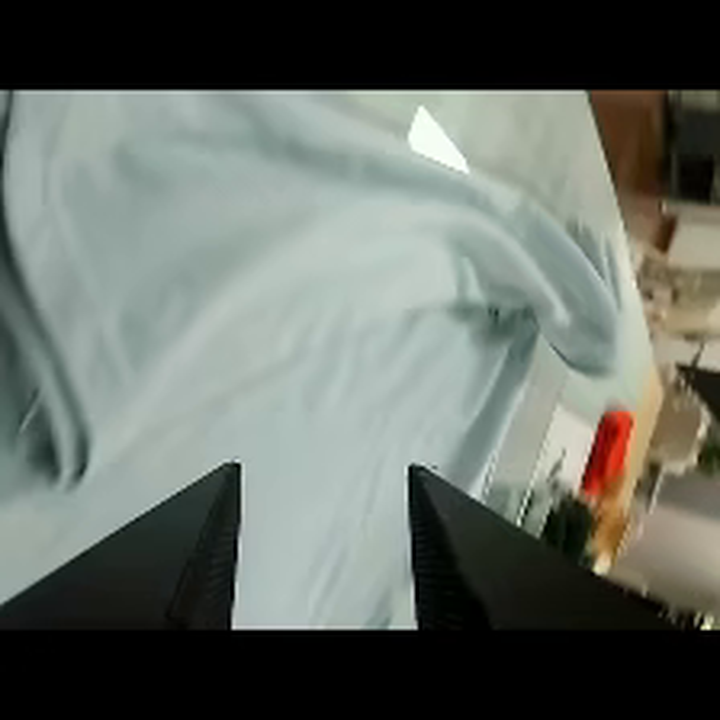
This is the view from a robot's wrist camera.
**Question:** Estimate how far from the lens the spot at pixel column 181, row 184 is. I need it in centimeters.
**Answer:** 25.9 centimeters

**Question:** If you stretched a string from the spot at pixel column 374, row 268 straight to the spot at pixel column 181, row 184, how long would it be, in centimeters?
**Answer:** 15.4 centimeters

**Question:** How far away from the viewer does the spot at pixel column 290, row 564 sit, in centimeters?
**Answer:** 41.6 centimeters

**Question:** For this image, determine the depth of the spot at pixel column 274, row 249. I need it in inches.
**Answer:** 12.4 inches

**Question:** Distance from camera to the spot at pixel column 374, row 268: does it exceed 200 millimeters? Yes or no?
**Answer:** yes

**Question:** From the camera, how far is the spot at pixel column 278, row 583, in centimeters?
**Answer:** 40.9 centimeters

